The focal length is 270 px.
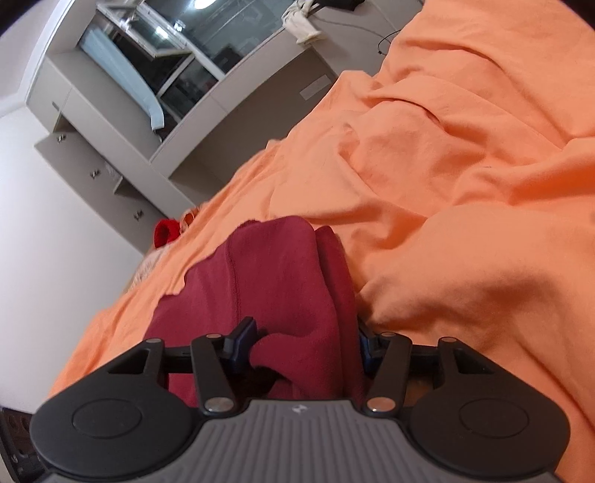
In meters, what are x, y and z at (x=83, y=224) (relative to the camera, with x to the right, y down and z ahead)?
(-1.782, -0.299, 1.708)

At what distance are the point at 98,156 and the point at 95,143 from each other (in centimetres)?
36.8

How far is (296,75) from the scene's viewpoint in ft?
6.195

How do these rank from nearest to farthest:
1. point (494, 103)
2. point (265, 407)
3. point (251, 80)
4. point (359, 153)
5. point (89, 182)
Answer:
1. point (265, 407)
2. point (494, 103)
3. point (359, 153)
4. point (251, 80)
5. point (89, 182)

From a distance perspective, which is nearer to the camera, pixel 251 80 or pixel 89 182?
pixel 251 80

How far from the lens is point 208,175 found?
2379 millimetres

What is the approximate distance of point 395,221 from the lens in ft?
0.638

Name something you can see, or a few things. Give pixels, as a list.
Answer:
- maroon garment [282, 282]

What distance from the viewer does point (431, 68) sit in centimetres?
22.8

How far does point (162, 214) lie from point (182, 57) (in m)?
1.571

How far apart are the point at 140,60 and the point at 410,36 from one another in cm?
270.4

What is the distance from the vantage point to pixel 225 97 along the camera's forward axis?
1.548 metres

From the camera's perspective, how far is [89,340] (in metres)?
0.697

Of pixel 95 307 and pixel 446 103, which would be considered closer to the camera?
pixel 446 103

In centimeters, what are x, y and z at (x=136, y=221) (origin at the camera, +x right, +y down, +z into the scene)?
(-150.2, -35.7, 216.0)

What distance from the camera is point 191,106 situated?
2.259 metres

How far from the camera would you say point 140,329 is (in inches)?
20.72

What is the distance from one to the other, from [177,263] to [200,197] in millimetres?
1779
